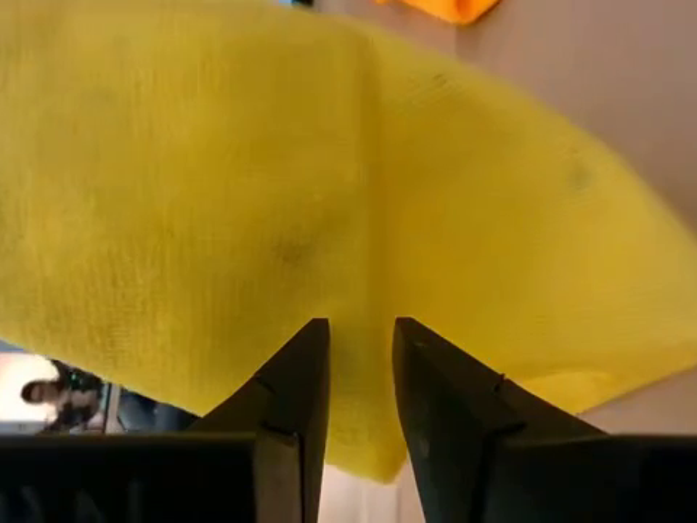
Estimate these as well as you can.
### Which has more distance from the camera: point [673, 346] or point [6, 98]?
point [673, 346]

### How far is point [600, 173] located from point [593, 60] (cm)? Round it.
11

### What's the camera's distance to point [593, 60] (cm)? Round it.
22

